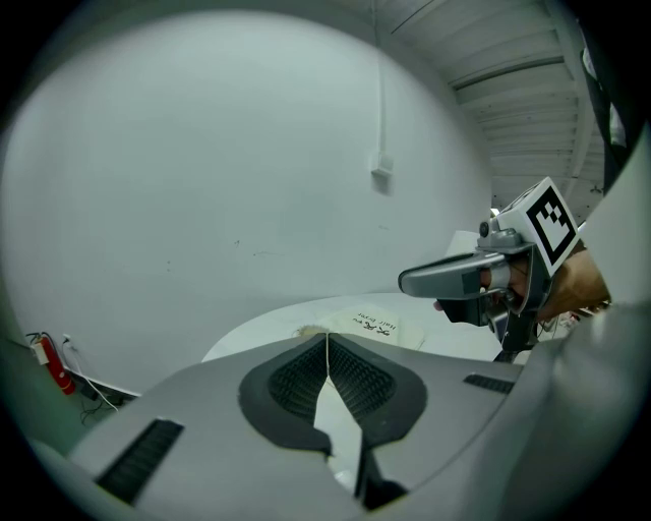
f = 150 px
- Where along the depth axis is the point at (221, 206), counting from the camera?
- I'd say 15.9 inches.
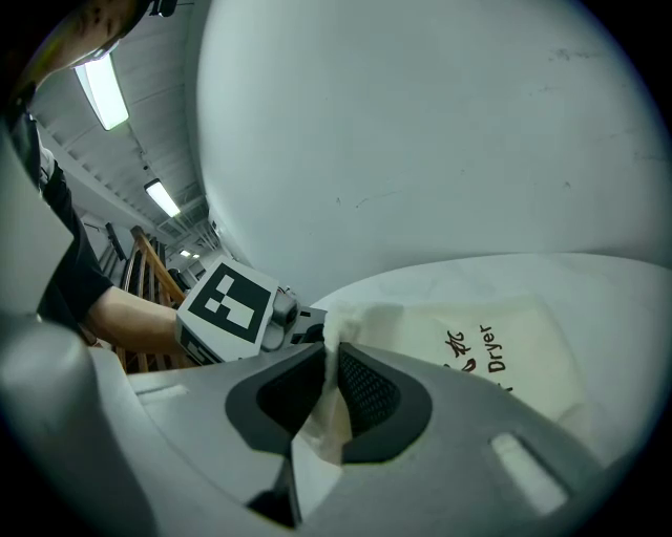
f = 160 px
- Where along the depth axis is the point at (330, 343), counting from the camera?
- I'd say 4.2 inches.
